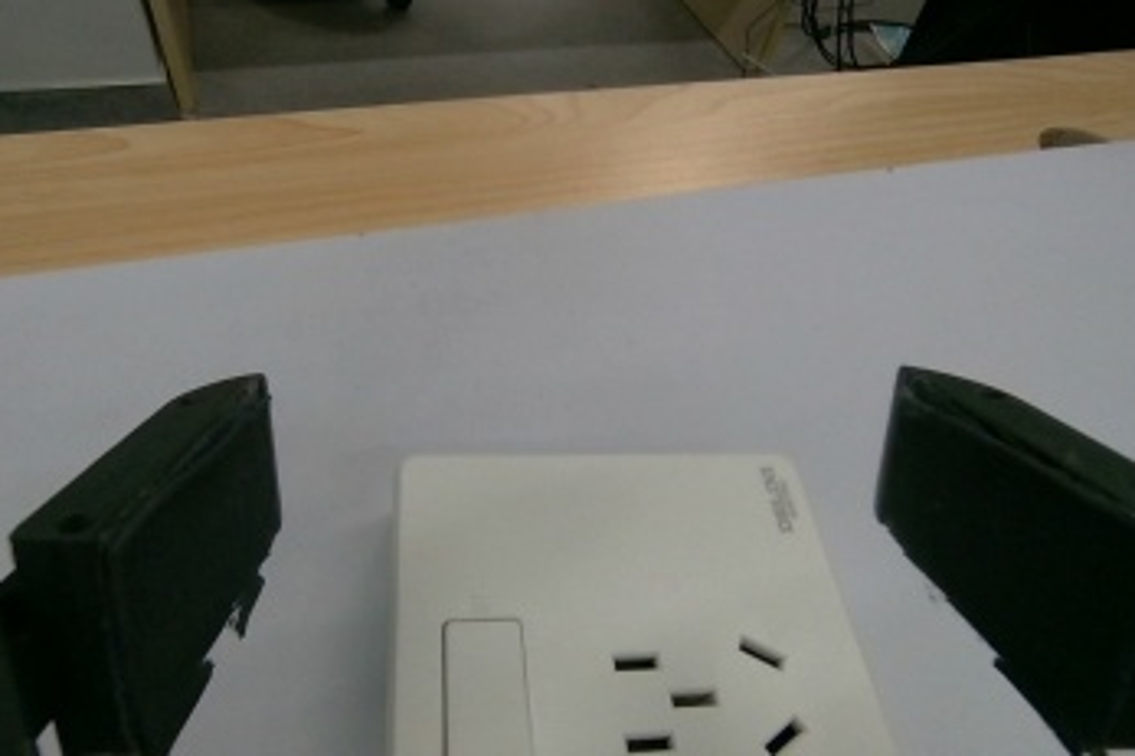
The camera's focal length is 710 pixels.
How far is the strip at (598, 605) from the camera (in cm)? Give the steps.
Real size ≈ 8.4 cm
Endpoints: (397, 605), (842, 605)
Size in pixels = 842 − 397 = 445 px
Depth = focal length × real size ÷ size in pixels = 710 × 8.4 ÷ 445 = 13.4 cm
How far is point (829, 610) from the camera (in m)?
0.13
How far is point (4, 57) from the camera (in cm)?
108.6
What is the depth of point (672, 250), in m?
0.23
